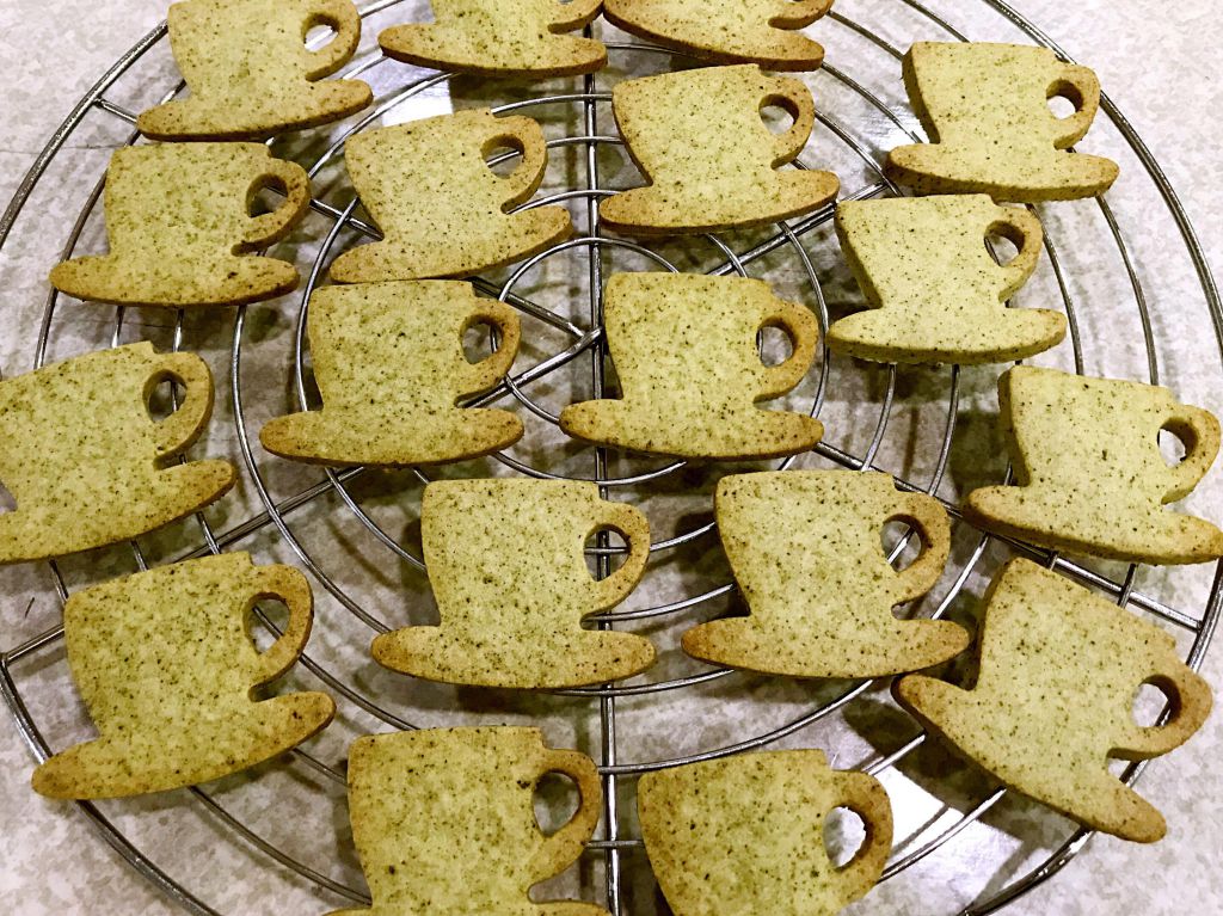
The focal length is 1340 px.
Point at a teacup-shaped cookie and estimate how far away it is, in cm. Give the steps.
Location: (1065, 700)
Edge pixels: (979, 639), (1163, 822)
Size in pixels = √((1163 − 979)² + (822 − 639)²) = 260 px
Actual size ≈ 5.4 cm
Distance = focal length × actual size / size in pixels = 1340 × 5.4 / 260 = 27.8 cm
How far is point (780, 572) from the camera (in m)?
0.283
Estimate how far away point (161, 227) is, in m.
0.308
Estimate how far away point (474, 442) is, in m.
0.290
